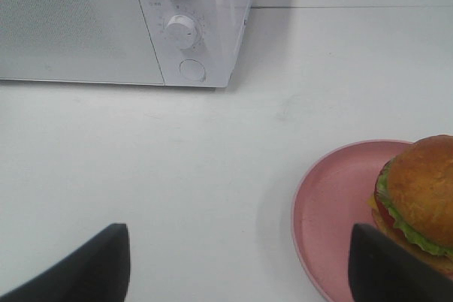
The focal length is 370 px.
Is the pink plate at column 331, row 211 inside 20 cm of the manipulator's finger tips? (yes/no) No.
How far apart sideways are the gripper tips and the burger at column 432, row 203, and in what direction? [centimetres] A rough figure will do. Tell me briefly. About 15 cm right.
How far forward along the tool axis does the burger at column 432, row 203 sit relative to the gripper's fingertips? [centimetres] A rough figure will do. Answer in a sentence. I'd say 15 cm.
